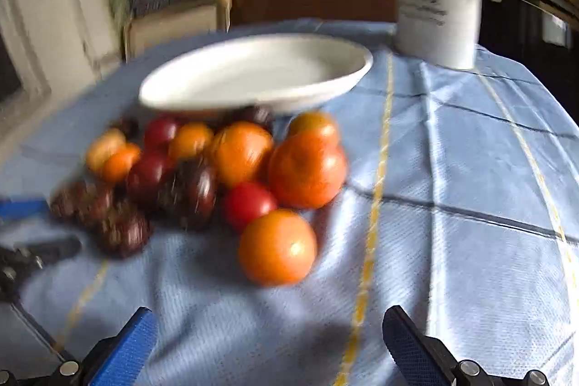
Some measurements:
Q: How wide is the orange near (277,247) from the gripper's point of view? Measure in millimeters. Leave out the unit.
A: 37
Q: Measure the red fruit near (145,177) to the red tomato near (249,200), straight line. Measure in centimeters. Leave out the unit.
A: 7.5
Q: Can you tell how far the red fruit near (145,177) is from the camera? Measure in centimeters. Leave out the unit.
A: 17.0
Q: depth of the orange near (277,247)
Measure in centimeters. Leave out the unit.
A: 12.4
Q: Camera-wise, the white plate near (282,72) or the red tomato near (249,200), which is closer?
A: red tomato
